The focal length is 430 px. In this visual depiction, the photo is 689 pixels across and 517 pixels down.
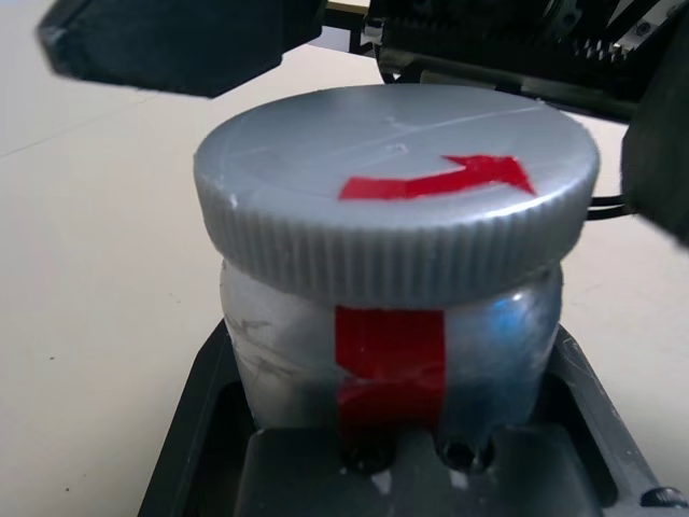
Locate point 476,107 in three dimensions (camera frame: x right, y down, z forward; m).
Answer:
(0.025, -0.030, 0.082)

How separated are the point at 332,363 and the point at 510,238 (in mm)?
31

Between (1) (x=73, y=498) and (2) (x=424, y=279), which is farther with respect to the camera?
(1) (x=73, y=498)

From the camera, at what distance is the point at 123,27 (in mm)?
67

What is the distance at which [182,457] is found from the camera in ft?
0.229

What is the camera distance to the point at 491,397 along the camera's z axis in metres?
0.067

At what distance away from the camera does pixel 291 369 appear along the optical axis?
0.068 meters

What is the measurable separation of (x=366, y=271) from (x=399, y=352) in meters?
0.014

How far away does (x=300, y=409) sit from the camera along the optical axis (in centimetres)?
7.1

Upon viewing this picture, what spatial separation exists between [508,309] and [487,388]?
0.042 ft

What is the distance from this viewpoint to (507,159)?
6.3 cm

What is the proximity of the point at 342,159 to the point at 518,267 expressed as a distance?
30 mm

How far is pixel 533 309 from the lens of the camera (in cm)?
6.6

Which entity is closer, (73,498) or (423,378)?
(423,378)

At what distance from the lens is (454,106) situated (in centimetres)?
8.3

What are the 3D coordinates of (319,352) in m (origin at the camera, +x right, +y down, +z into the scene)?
(-0.004, 0.014, 0.064)

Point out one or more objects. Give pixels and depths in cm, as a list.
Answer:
- silver-grey bottle (393, 345): 6.1 cm
- upright bottle (393, 322): 6.1 cm
